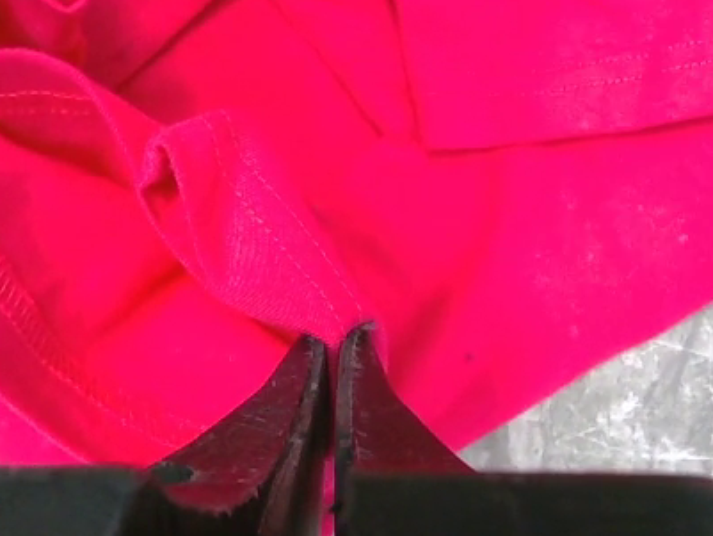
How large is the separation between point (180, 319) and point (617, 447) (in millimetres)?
159

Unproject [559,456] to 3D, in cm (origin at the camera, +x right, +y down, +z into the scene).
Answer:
(7.0, 6.5, 24.3)

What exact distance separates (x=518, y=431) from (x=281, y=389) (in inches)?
6.21

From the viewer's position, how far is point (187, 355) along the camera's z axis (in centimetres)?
16.3

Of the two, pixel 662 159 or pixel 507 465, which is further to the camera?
pixel 507 465

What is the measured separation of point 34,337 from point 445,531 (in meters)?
0.144

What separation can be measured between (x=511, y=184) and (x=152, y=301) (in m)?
0.116

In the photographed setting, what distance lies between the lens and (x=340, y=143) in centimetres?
22.3

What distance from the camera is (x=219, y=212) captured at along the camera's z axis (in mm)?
133

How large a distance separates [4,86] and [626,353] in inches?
7.79

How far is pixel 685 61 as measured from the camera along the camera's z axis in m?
0.204

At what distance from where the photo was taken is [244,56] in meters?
0.222

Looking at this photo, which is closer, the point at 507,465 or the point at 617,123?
the point at 617,123

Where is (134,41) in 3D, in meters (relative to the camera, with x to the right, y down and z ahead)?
(-0.070, -0.072, 0.220)

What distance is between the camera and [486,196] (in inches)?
8.69

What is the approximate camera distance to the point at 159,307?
0.165 m

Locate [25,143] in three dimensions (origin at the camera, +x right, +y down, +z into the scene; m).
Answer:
(-0.073, -0.028, 0.154)

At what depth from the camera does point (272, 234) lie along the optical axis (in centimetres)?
13.5

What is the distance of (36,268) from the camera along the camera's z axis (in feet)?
0.511

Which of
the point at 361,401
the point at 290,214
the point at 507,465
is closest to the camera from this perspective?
the point at 361,401

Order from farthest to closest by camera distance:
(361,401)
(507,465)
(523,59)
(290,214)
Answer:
(507,465)
(523,59)
(290,214)
(361,401)

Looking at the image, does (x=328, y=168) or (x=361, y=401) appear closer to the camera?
(x=361, y=401)

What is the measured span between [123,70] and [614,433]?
20.3 centimetres
